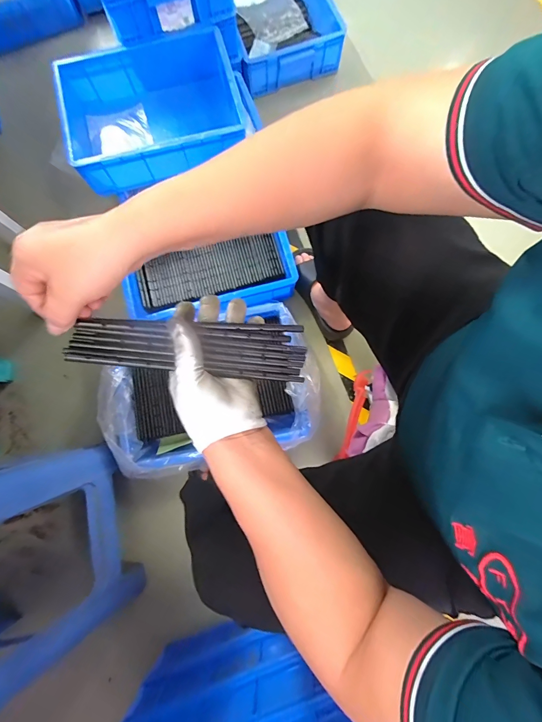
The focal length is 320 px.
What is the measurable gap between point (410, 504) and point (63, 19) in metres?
1.738

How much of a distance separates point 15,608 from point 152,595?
1.030 feet

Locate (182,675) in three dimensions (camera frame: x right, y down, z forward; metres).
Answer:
(-0.159, 0.562, 0.577)

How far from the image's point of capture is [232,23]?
2.786 feet

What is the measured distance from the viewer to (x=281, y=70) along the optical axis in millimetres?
975

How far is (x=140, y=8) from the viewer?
2.456 ft

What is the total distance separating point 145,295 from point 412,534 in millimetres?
739

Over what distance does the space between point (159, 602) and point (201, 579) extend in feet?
1.907

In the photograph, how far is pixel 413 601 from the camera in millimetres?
279

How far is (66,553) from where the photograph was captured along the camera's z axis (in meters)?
0.750

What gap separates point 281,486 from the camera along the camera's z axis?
0.278 metres

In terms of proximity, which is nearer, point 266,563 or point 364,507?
point 266,563

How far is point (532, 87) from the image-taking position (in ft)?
0.540

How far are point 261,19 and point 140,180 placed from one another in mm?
762

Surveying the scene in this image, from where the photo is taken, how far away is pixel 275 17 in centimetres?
105.5

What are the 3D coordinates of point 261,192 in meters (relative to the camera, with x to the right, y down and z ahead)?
(-0.008, -0.135, 0.257)

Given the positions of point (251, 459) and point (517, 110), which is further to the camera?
point (251, 459)

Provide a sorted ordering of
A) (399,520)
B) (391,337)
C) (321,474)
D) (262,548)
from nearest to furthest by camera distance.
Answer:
1. (262,548)
2. (399,520)
3. (321,474)
4. (391,337)

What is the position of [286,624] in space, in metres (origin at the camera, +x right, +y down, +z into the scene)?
(0.013, 0.222, 0.271)

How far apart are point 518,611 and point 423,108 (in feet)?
1.023

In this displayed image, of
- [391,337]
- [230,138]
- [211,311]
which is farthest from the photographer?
[230,138]

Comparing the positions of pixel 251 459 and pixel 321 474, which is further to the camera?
pixel 321 474

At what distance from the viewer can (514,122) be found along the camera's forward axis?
17.0cm
